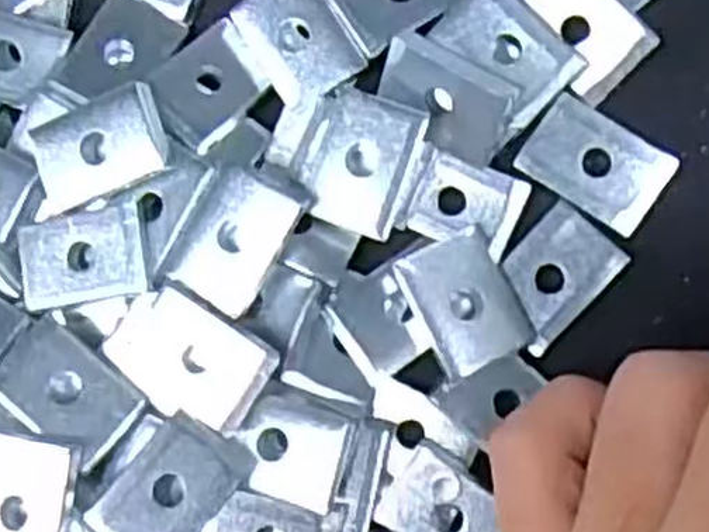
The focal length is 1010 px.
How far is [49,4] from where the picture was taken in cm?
22.6

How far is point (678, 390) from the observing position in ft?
0.588

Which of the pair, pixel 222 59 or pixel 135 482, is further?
pixel 222 59

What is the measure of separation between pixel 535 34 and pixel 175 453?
0.369 feet

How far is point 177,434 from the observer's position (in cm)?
20.1

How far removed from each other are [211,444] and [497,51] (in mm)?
99

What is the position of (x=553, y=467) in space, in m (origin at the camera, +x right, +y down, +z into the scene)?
(0.037, 0.037, 0.192)

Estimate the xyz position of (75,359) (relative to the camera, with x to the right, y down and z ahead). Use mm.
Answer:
(-57, 19, 206)

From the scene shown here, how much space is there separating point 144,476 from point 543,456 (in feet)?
0.252

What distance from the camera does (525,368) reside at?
0.707 feet

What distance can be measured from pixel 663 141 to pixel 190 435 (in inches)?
4.53

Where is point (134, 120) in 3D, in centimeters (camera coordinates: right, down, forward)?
(-4.6, -3.0, 20.5)

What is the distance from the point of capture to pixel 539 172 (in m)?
0.217

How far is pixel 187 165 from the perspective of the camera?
0.210m

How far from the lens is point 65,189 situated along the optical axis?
0.209 metres

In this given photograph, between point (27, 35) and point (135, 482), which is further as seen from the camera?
point (27, 35)

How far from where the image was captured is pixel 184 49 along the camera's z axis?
0.717 ft

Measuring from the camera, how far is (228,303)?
20.5 centimetres

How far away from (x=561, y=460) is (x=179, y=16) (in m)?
0.125
